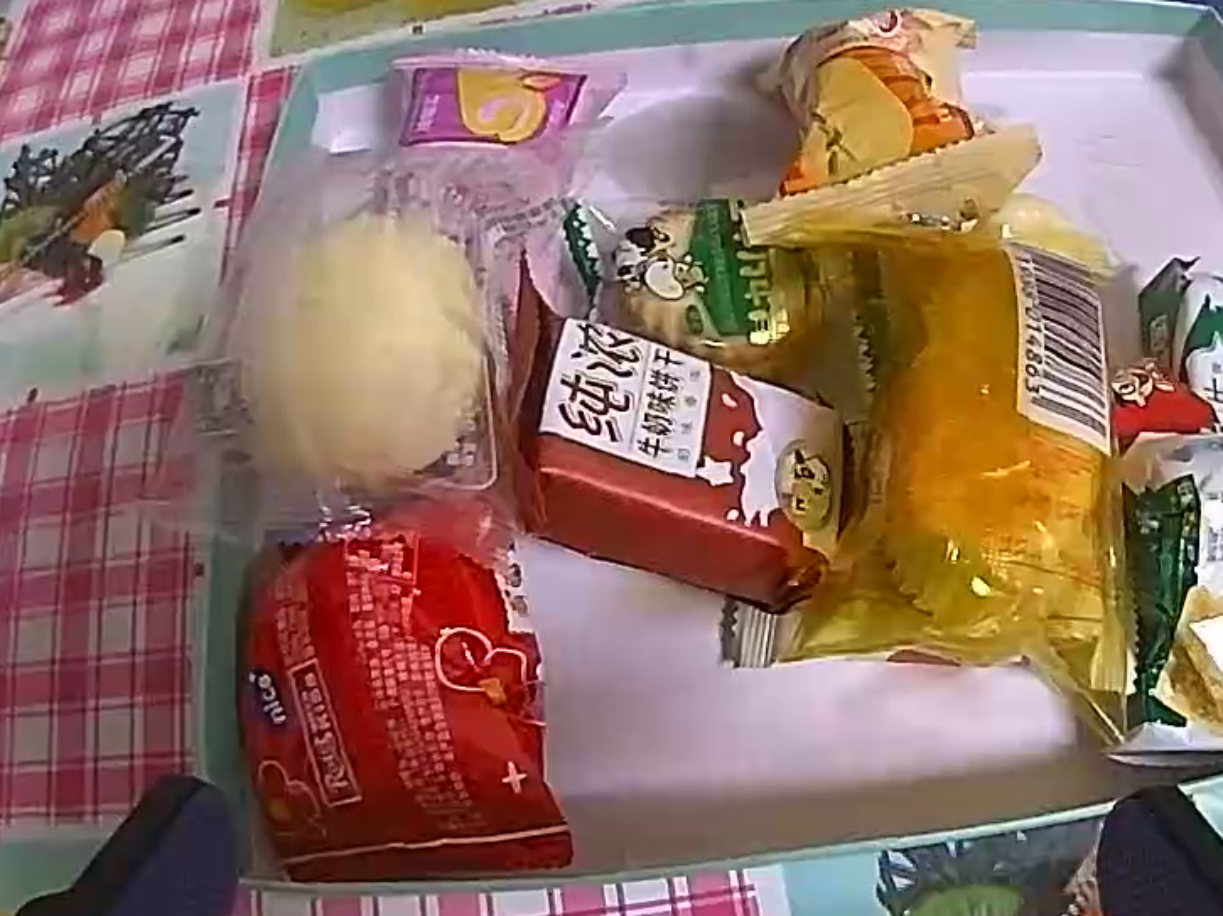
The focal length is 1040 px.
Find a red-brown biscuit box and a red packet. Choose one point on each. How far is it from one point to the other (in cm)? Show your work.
Red-brown biscuit box: pixel (684, 468), depth ≈ 19.4 cm
Red packet: pixel (392, 726), depth ≈ 18.1 cm
Gap in the image plane ≈ 7.1 cm
Depth gap = 19.4 - 18.1 = 1.3 cm
Straight-line distance = √(gap in the image plane² + depth gap²) = √(7.1² + 1.3²) = 7.2 cm
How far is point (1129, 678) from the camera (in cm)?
19.6
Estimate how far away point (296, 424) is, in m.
0.184
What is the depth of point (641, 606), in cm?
22.8
